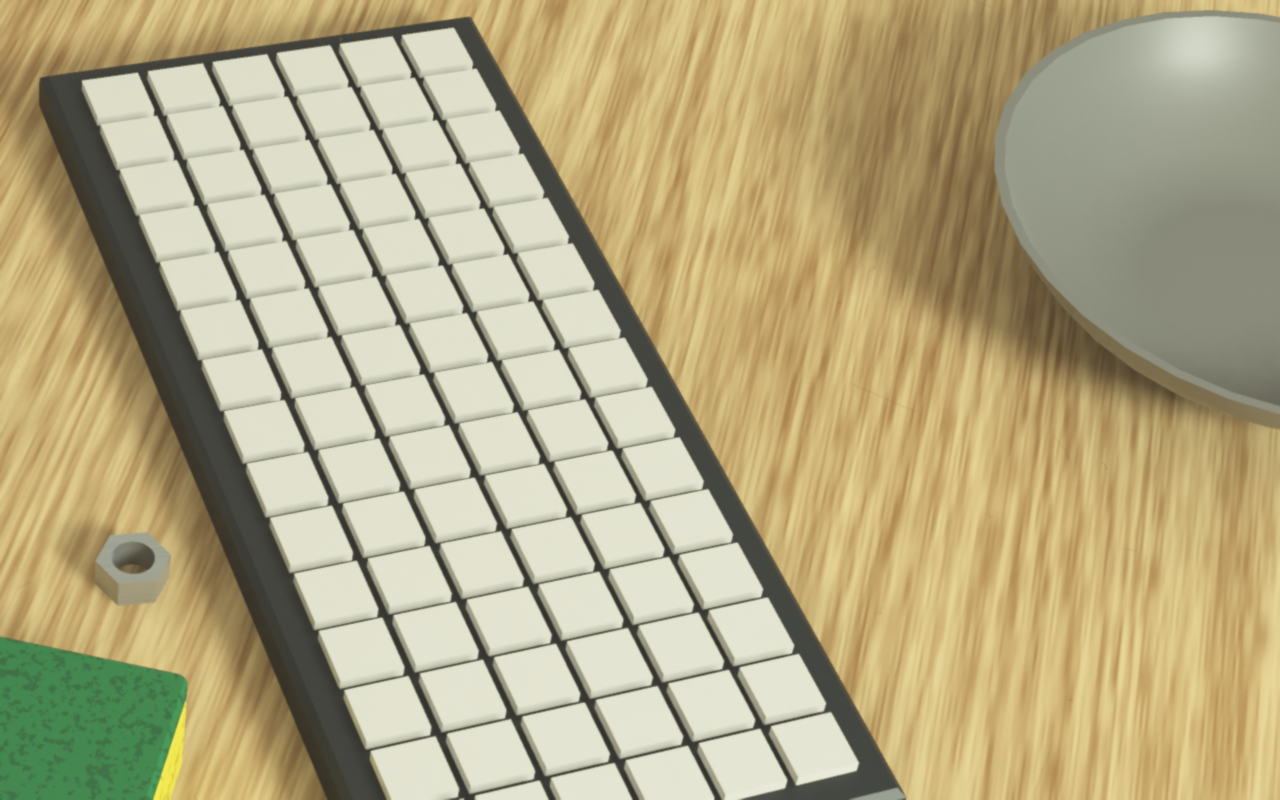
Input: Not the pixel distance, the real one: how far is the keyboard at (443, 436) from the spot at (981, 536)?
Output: 14.5 centimetres
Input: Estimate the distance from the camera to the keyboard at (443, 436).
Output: 83.4 centimetres
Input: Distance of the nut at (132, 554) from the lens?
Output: 80.8 centimetres
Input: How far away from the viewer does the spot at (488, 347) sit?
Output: 86.3 centimetres
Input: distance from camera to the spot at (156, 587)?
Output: 79.9 centimetres
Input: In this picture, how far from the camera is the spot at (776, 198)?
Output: 94.4 centimetres
